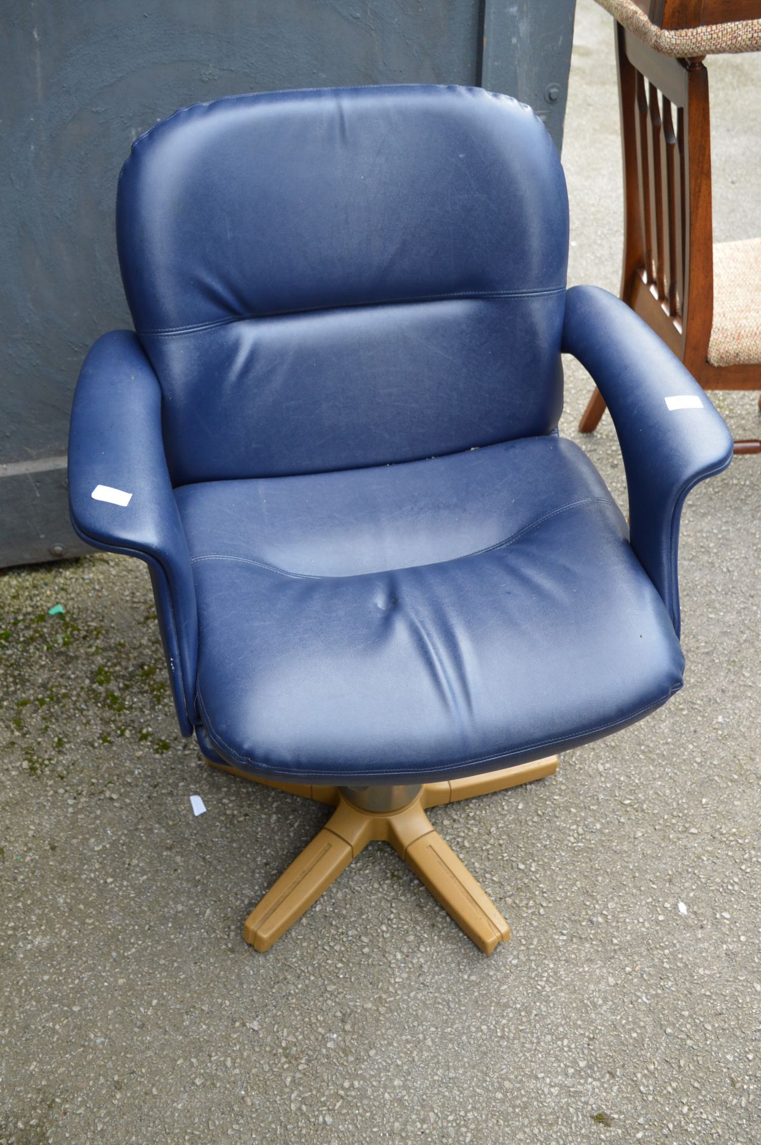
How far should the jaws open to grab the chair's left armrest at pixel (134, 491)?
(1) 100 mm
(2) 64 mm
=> (1)
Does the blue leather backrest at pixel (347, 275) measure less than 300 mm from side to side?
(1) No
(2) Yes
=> (1)
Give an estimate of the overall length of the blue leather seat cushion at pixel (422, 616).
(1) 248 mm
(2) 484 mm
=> (2)
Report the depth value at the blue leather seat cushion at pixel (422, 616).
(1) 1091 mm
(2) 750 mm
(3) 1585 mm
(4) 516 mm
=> (3)
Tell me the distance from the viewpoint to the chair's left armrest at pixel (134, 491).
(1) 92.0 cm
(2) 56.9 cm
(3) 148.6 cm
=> (3)
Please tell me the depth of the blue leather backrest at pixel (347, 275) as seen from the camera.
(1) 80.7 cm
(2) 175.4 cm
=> (2)
